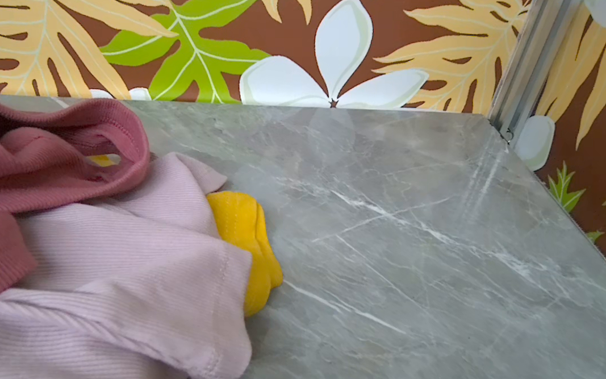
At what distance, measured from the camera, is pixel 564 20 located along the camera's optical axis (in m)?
0.43

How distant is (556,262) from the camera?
0.28 metres

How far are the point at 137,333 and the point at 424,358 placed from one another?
0.16m

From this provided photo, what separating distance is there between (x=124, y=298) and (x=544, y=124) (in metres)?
0.49

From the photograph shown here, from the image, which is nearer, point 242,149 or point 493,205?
point 493,205

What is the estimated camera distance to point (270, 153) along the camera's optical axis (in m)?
0.37

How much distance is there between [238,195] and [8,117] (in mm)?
136

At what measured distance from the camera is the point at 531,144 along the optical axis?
1.582 feet

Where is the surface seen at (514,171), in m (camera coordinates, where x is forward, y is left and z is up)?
(0.377, -0.207, 0.015)

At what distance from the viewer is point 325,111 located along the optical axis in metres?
0.45

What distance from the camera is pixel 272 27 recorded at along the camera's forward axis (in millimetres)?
441

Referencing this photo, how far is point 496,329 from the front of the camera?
0.765ft

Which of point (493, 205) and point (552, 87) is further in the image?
point (552, 87)

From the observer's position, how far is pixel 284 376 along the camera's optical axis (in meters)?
0.20

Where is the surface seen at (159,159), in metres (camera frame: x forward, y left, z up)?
(0.244, 0.091, 0.017)

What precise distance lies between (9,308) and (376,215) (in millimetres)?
247

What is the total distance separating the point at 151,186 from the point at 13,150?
0.07 metres

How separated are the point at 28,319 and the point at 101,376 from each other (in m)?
0.03

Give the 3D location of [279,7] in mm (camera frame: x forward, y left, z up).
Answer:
(431, 25, 182)

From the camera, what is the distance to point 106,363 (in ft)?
0.39

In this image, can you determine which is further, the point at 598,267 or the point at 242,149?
the point at 242,149

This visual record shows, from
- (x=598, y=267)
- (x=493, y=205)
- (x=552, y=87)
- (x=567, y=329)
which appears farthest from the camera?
(x=552, y=87)

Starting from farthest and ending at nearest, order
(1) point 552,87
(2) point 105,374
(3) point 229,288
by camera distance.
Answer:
(1) point 552,87
(3) point 229,288
(2) point 105,374
